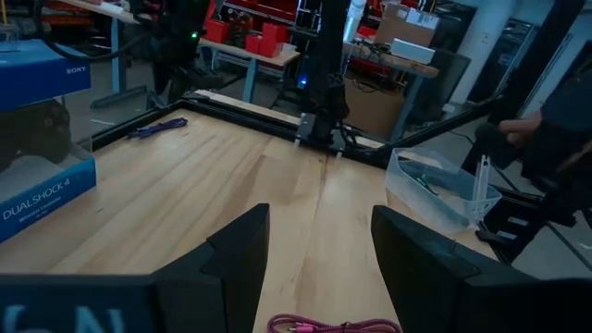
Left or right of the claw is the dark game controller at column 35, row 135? Left.
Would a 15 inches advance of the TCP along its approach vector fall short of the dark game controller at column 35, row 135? No.
